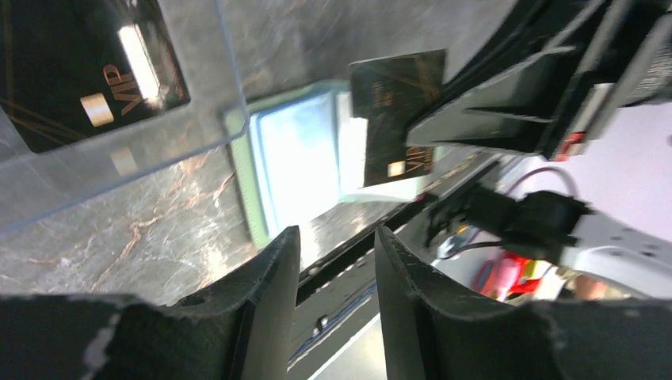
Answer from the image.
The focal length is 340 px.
Input: How much do the fingers need to go left or right to get in line with the held card? Tell me briefly.
Output: 3.4cm to the right or so.
Input: Please report the left/right offset of the holder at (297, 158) from the gripper. Tell me briefly.
Output: Probably 3.0cm to the left.
Input: distance camera the holder
Tell me briefly.
Output: The camera is 25.0cm from the holder.
Input: Forward distance along the gripper's pointing direction, fingertips to the held card? Tell me briefly.
Output: Looks like 7.9cm.
